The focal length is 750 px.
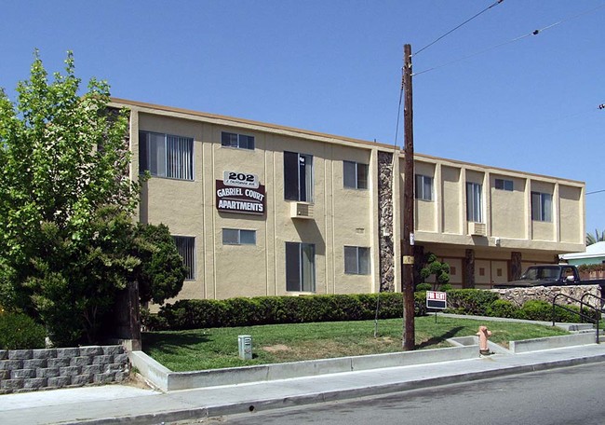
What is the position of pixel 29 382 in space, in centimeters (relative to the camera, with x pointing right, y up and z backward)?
(-497, -309, -1362)

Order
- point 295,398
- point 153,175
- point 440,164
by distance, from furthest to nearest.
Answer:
point 440,164 → point 153,175 → point 295,398

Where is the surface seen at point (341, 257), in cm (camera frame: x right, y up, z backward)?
(139, -163, -2700)

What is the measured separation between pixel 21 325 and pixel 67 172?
122 inches

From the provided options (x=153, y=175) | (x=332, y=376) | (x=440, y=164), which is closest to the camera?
(x=332, y=376)

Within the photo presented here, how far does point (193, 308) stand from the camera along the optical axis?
20.8 meters

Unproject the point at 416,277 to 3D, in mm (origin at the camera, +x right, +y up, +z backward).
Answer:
(4713, -2674, -30953)

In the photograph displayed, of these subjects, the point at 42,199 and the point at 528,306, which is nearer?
the point at 42,199

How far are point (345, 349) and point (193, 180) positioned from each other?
8.37m

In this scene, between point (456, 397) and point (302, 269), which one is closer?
point (456, 397)

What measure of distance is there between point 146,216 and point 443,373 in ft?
33.8

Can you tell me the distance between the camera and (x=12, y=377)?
44.3ft

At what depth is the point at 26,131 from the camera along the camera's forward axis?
47.8 feet

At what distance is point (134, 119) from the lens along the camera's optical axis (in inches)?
864

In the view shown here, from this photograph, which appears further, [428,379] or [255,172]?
[255,172]

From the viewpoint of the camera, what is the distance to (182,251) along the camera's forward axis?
2278cm

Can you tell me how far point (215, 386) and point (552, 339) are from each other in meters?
10.9

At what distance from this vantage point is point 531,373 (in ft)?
55.8

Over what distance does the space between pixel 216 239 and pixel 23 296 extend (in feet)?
29.9

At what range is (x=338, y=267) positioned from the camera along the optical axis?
88.1 feet

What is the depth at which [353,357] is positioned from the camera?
16.5 metres

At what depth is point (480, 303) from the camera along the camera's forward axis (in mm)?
27062

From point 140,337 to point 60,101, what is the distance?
5.08 meters
